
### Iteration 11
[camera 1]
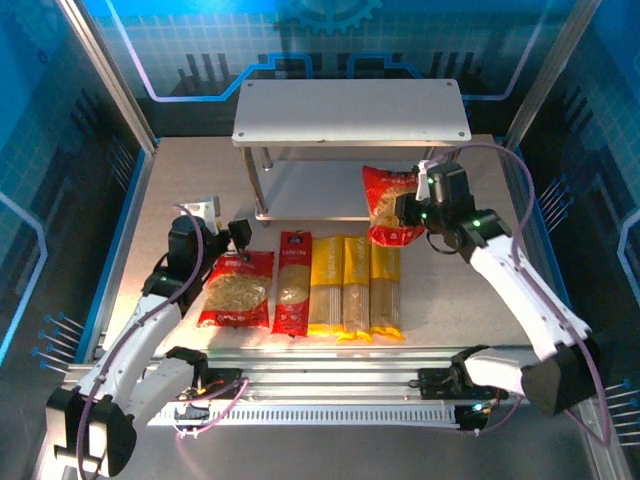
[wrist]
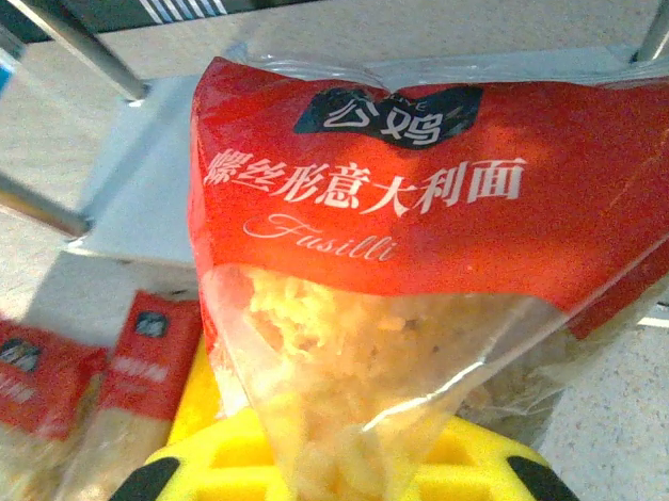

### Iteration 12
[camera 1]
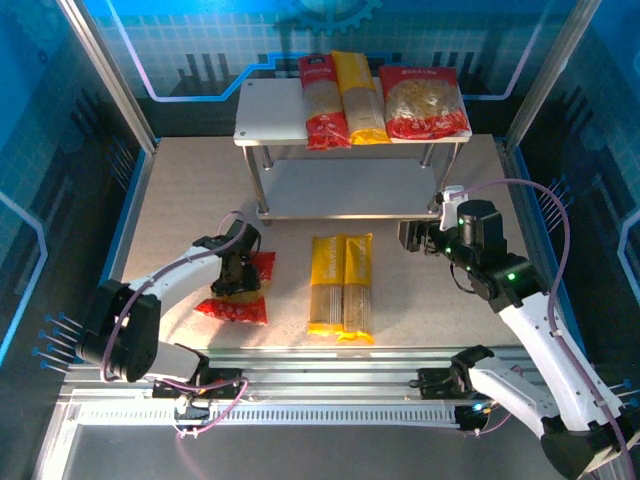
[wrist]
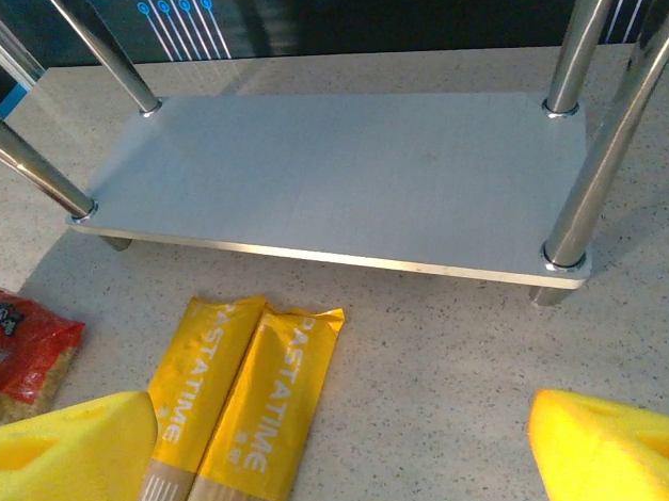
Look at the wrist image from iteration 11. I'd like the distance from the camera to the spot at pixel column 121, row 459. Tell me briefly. It's roughly 334 mm from the lens.
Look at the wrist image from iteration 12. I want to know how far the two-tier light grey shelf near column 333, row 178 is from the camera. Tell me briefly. Roughly 393 mm.
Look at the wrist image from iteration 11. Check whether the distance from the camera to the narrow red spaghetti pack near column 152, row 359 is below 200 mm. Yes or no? No
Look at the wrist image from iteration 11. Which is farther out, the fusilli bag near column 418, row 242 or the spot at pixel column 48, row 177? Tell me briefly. The farther one is the spot at pixel column 48, row 177.
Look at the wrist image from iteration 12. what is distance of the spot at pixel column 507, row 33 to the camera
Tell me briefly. 524 mm, roughly.
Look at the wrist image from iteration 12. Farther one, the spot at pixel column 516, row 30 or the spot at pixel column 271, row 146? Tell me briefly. My answer is the spot at pixel column 516, row 30.
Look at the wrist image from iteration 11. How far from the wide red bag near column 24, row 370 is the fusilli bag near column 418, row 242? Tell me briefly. Around 452 mm, point to point.
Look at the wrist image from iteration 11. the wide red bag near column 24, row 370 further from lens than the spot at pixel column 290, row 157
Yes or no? Yes
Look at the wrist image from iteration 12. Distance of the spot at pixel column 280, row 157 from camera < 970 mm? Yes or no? Yes
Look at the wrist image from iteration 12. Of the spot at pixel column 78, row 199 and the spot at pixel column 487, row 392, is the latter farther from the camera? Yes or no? No
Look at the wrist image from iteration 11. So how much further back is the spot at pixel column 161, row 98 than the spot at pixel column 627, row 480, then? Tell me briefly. My estimate is 172 mm.
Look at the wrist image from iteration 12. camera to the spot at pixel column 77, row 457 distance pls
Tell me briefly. About 66 mm from the camera.
